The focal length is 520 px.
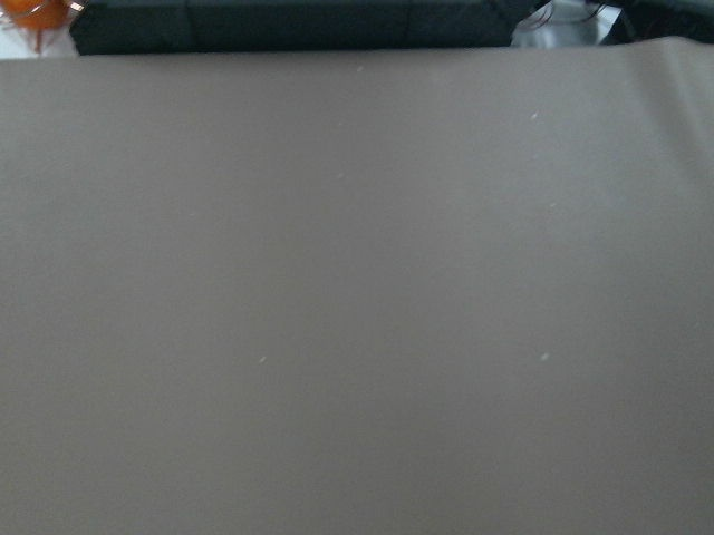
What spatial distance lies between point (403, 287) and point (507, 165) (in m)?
0.13

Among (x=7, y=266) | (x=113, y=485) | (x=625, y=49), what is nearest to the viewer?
(x=113, y=485)

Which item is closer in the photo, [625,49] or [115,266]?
[115,266]

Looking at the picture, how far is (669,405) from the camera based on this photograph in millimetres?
361

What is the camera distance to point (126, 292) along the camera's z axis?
1.177ft

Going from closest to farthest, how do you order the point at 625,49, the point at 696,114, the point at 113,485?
the point at 113,485 < the point at 696,114 < the point at 625,49

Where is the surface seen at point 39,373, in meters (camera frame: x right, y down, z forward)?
(-0.211, 0.069, 0.343)

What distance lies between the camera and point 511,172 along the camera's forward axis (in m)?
0.40

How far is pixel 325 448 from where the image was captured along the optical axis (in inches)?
13.34

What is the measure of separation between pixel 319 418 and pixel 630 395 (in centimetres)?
21.6

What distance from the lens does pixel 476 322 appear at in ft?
1.20

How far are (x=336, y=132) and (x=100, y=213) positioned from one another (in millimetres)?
183

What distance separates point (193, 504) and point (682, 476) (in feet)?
1.06

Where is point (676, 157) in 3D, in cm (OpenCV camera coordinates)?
(25.6, -9.1, 41.5)

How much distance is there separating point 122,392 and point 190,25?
0.29 m

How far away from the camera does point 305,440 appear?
339 mm

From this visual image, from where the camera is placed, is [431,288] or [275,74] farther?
[275,74]

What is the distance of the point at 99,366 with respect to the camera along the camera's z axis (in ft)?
1.13

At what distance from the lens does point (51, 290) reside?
357 mm

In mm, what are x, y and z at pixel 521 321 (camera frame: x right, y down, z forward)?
(116, 36, 367)

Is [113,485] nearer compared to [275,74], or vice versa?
[113,485]

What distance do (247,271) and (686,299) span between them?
0.32 metres

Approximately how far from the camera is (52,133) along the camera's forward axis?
0.39 m
